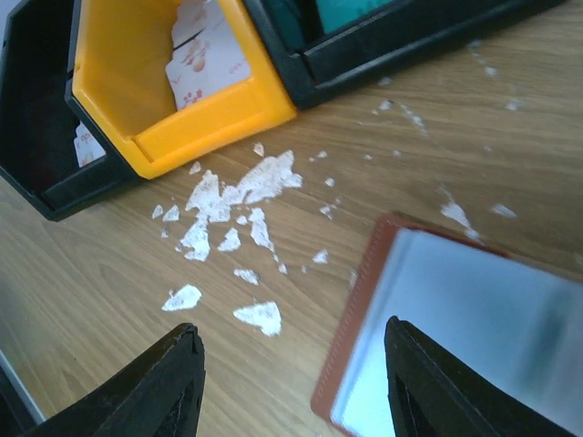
What's the forward offset of the teal credit card from the fingertips along the tool axis?
A) 0.563 metres B) 0.302 metres C) 0.162 metres

C

What two moves in the plane at right angles to the fingers would put the TCP in line with the teal credit card?
A) right by 0.026 metres and down by 0.086 metres B) left by 0.026 metres and up by 0.086 metres C) right by 0.026 metres and up by 0.086 metres D) left by 0.026 metres and down by 0.086 metres

C

